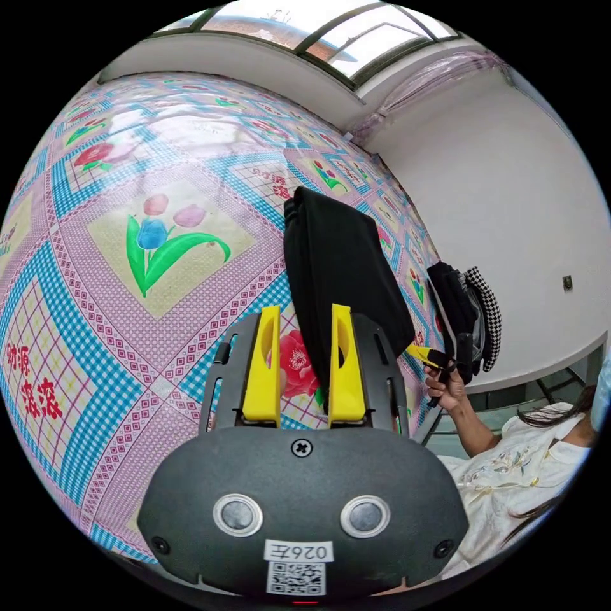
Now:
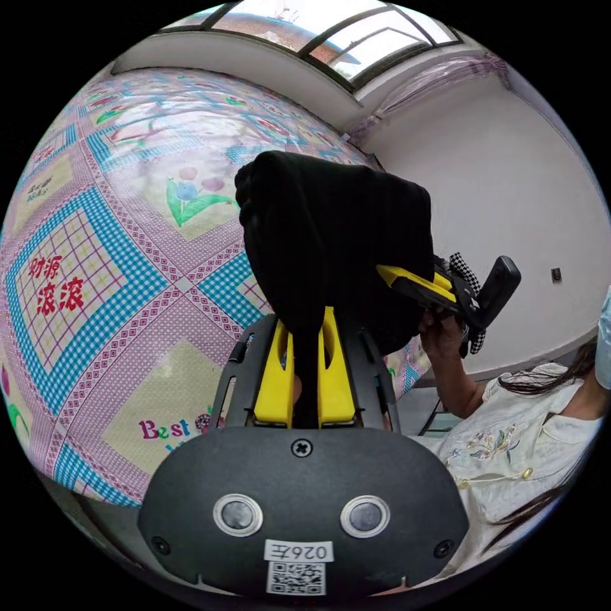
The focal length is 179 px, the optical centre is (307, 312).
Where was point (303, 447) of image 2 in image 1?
on the gripper
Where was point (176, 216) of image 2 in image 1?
[139, 279]
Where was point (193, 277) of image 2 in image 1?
[175, 377]
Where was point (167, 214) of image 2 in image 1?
[126, 275]
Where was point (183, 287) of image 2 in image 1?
[165, 393]
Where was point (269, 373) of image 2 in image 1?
moved
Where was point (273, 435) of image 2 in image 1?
on the gripper
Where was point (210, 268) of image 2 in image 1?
[195, 359]
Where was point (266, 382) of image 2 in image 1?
moved
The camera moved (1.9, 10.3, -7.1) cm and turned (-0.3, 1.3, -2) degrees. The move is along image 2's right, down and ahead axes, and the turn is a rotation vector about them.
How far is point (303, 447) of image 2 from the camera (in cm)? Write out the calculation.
Match in image 1: it moves with the camera, so can't triangulate
Estimated depth ~ 4.9 cm
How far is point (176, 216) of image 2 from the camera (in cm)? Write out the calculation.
Match in image 1: (139, 279)
Lens distortion: too large to triangulate
Estimated depth ~ 20.5 cm
